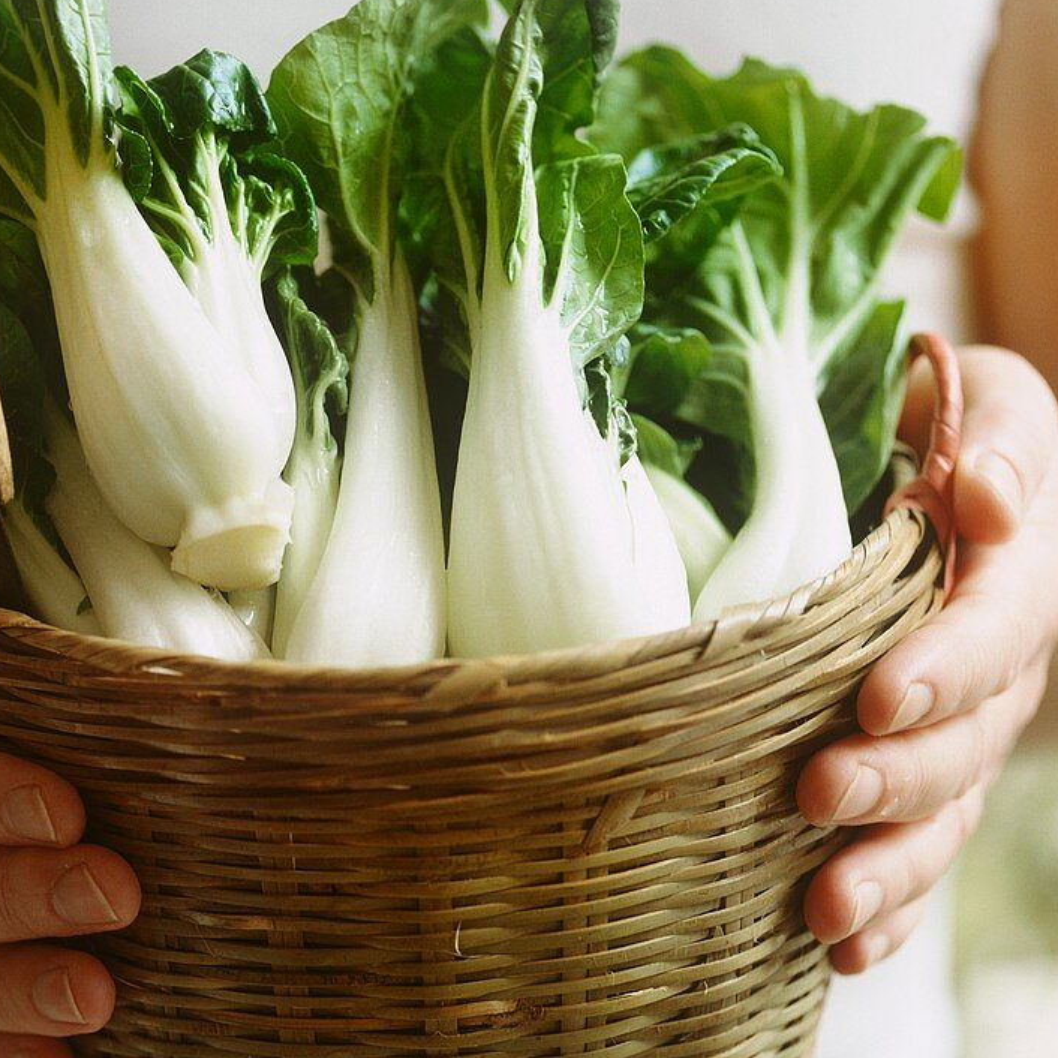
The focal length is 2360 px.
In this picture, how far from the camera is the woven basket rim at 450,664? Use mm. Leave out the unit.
408
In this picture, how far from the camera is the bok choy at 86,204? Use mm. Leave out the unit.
471
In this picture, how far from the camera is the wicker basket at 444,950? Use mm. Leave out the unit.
429
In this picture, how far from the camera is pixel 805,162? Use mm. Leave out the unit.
557
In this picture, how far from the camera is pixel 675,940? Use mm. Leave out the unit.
444
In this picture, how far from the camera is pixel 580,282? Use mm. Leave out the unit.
488
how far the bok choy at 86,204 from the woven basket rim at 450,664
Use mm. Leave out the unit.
131
